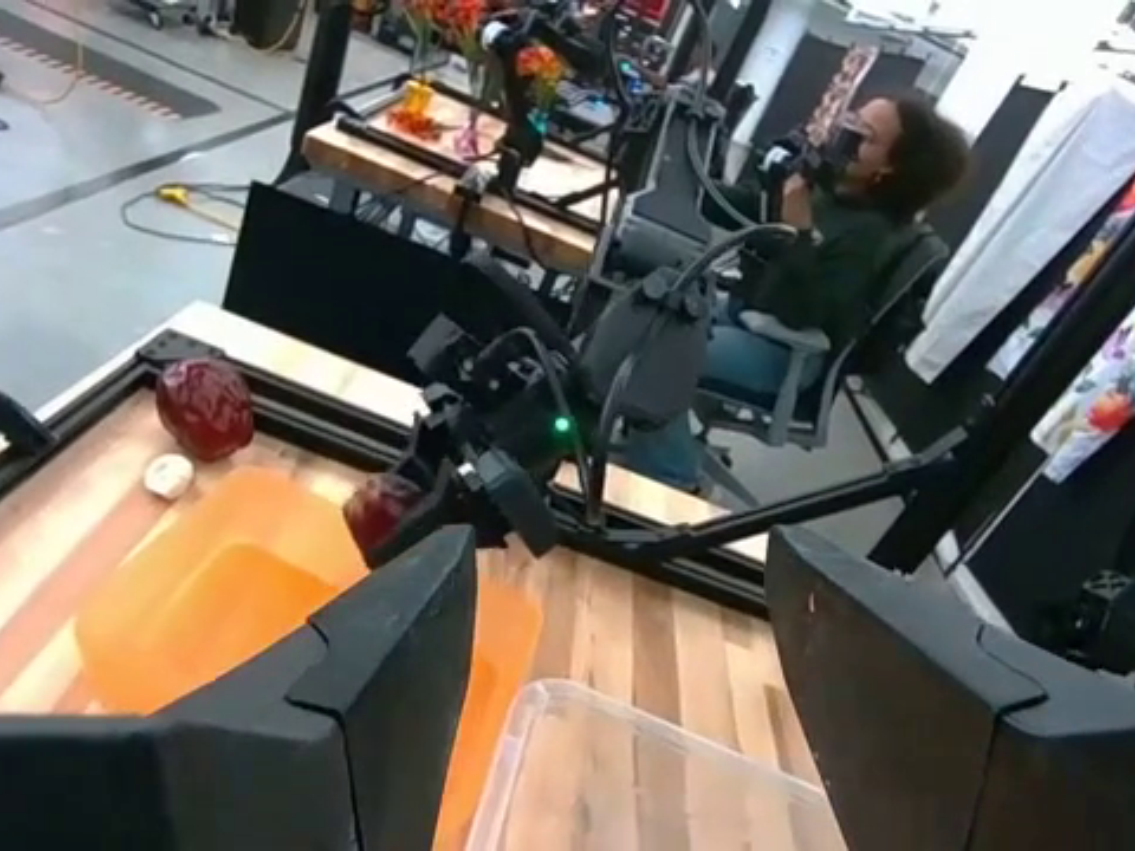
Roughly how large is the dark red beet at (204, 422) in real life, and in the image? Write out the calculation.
True size: about 8.4 cm
Edges: (204, 360), (204, 459)
Apparent size = 459 - 360 = 99 px
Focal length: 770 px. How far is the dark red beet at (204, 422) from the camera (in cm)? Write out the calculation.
Depth = focal length * true size / apparent size = 770 * 8.4 / 99 = 65.3 cm
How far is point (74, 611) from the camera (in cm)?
49.3
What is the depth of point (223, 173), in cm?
338.1
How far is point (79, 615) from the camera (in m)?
0.490
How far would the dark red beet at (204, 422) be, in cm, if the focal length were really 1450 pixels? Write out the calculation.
Depth = focal length * true size / apparent size = 1450 * 8.4 / 99 = 123.0 cm
